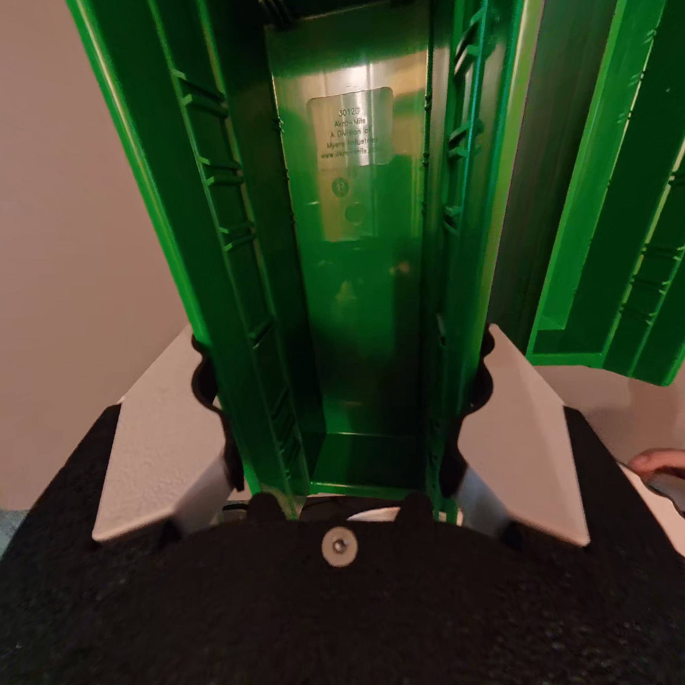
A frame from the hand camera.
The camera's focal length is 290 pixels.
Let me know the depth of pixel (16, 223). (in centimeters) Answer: 29.0 centimeters
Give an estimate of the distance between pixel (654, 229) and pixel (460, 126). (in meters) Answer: 0.210 meters
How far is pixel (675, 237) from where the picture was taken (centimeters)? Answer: 20.0 centimeters
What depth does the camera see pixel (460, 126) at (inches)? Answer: 4.3 inches
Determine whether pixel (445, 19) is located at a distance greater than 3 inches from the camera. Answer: yes
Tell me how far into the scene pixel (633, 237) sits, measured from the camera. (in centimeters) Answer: 22.8 centimeters
